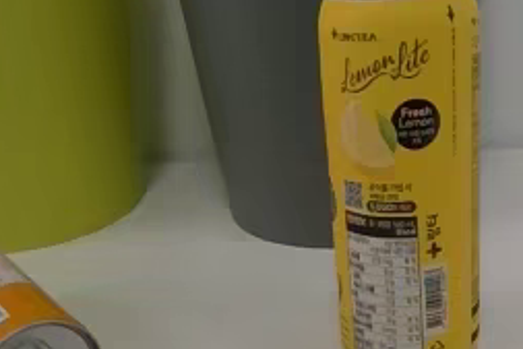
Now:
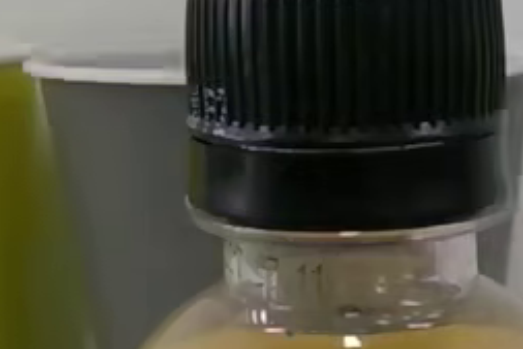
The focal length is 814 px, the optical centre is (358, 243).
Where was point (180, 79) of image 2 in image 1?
out of view
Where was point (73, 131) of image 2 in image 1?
out of view
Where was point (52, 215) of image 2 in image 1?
out of view
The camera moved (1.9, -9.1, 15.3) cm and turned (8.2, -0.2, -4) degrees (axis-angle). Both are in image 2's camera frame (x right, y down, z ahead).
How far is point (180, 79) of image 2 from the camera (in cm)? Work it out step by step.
Match in image 1: out of view, so can't triangulate
Depth: about 24.6 cm
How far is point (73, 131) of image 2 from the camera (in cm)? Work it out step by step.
Match in image 1: out of view, so can't triangulate
Depth: about 27.7 cm
